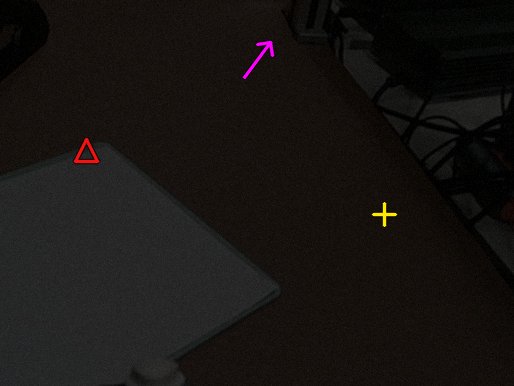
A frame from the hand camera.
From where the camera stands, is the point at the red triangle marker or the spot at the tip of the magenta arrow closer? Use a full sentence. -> When the point at the red triangle marker and the spot at the tip of the magenta arrow are compared by distance to the camera, the closer is the point at the red triangle marker.
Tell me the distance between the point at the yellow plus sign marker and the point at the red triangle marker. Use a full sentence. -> A straight line from the point at the yellow plus sign marker to the point at the red triangle marker would be 25.8 centimetres long.
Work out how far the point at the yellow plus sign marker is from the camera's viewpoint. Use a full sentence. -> The distance between the lens and the point at the yellow plus sign marker is 52.7 centimetres.
